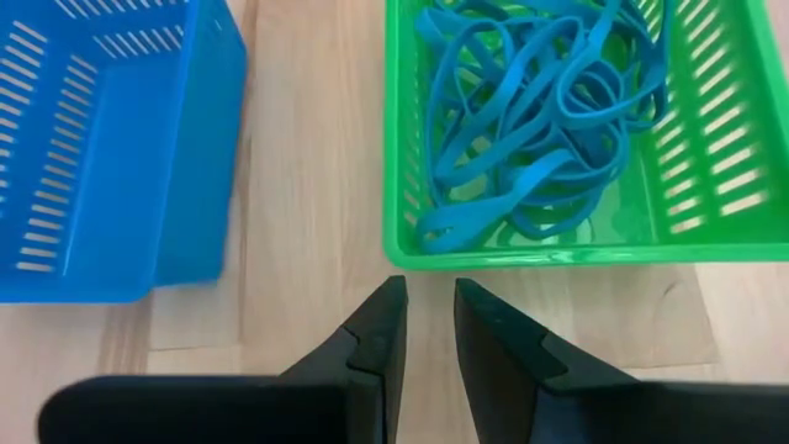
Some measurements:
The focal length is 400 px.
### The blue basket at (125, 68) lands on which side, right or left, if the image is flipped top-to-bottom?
left

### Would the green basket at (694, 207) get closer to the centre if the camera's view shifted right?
yes

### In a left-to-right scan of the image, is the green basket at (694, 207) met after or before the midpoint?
after

